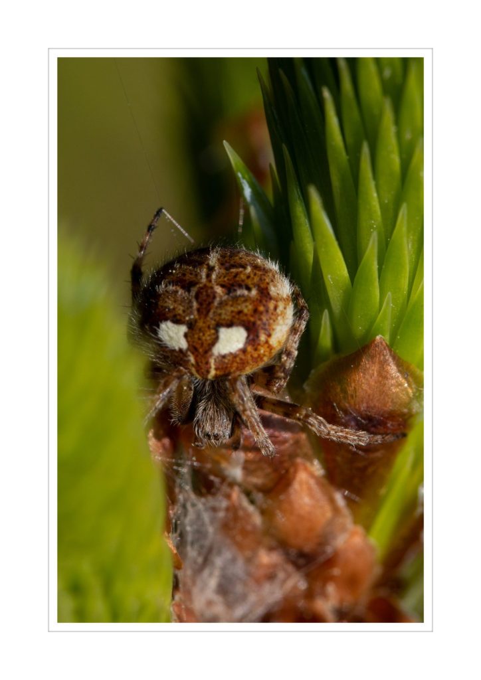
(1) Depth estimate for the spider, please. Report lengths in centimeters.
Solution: That's 3.1 cm.
